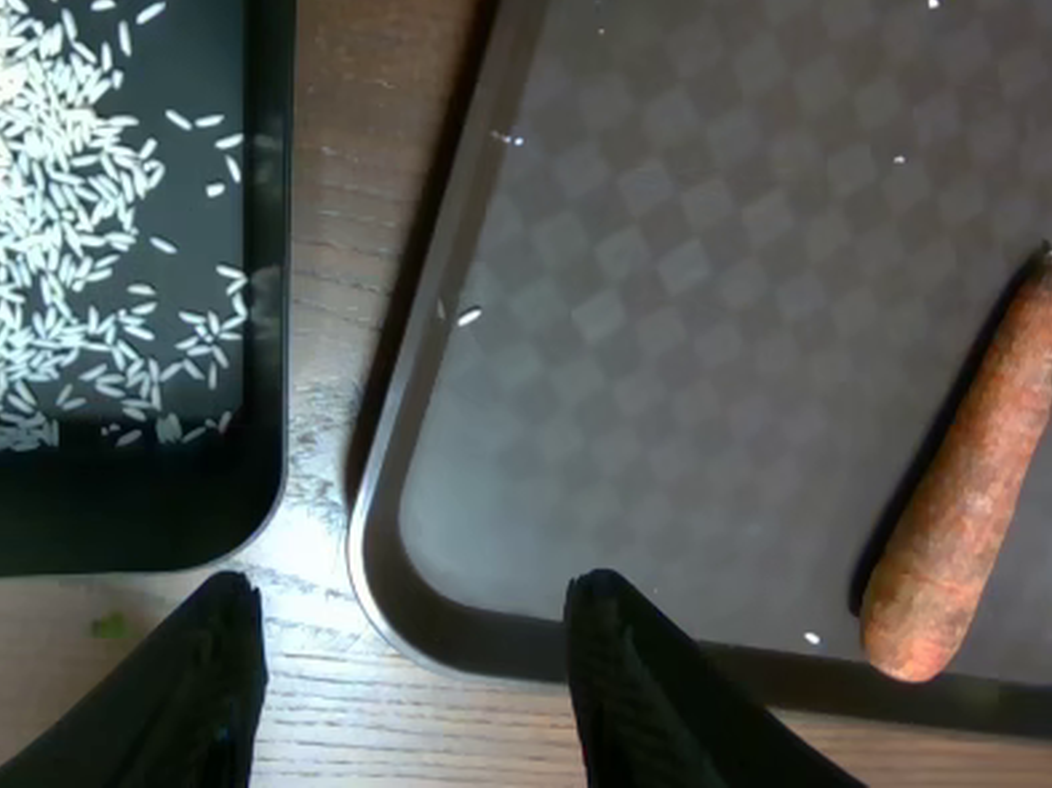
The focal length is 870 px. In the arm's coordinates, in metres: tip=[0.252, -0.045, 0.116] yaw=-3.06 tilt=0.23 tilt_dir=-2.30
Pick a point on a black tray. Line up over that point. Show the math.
Black tray: pixel (895, 76)
Going straight down, the gripper lands at: (316, 292)
Gap right in the picture ≈ 0.148 m
Gap up in the picture ≈ 0.054 m
Picture right, in the arm's axes = (cos(yaw), sin(yaw)) = (cos(-3.06), sin(-3.06)) = (-0.997, -0.082)
Picture up, in the arm's axes = (-sin(yaw), cos(yaw)) = (0.082, -0.997)
Move = gap right × picture right + gap up × picture up = 0.148 × (-0.997, -0.082) + 0.054 × (0.082, -0.997) = (-0.143, -0.066) m
New position = tip + move = (0.252, -0.045) + (-0.143, -0.066) = (0.109, -0.111) m
Length of the move = √((-0.143)² + (-0.066)²) = 0.157 m
Lined up before moving (within 0.02 m)? 0.157 ≥ 0.02, so no
